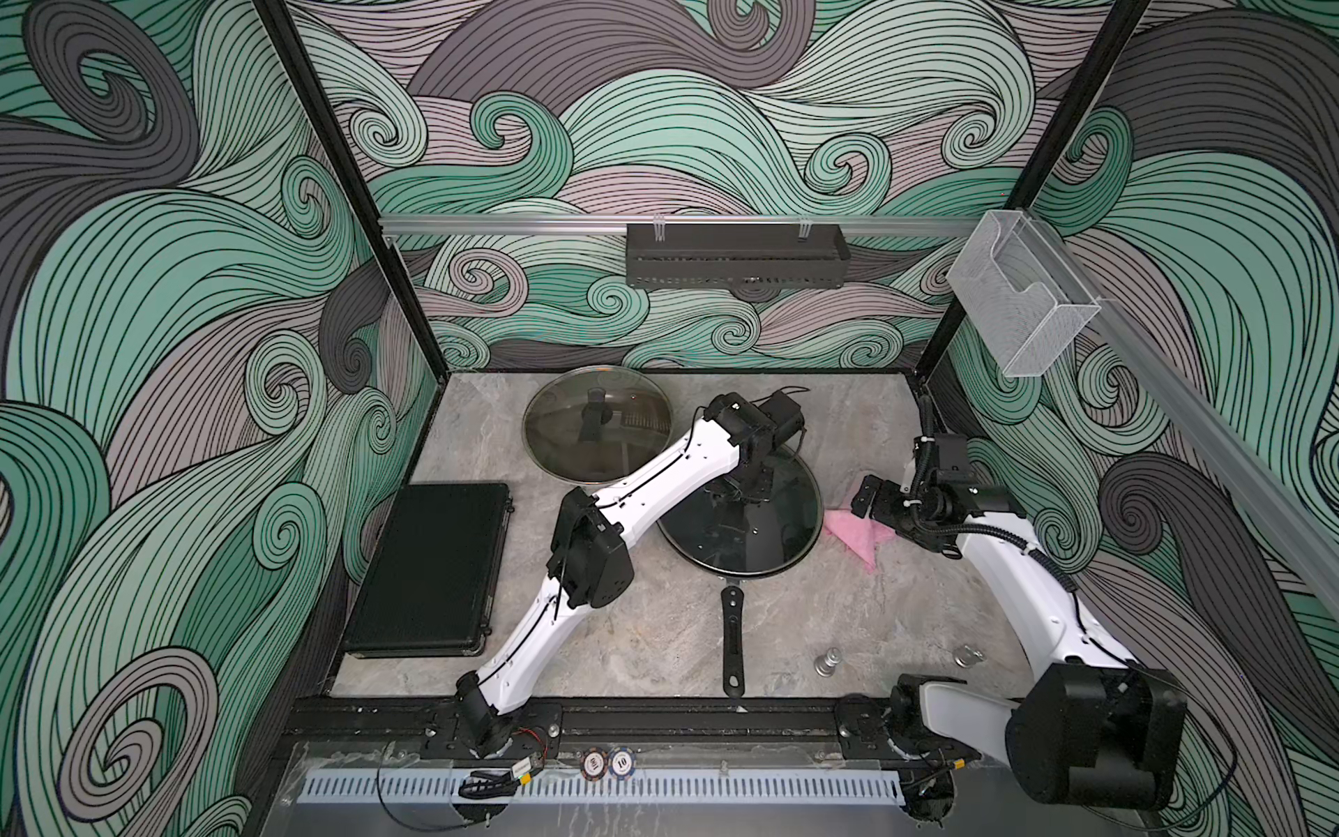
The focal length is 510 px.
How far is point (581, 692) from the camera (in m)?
0.784
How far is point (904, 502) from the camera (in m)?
0.641
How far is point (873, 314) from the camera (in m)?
1.162
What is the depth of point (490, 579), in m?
0.855
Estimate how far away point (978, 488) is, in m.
0.591
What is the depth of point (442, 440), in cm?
111.0
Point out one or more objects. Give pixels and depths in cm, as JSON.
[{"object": "glass lid of brown pan", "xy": [585, 425], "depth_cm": 91.4}, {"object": "black hard case", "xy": [439, 547], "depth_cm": 88.8}, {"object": "round button pair", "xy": [594, 760], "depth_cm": 72.2}]
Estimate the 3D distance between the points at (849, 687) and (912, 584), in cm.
22.5
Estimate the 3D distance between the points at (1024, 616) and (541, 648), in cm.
51.2
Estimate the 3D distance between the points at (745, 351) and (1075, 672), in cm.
92.3
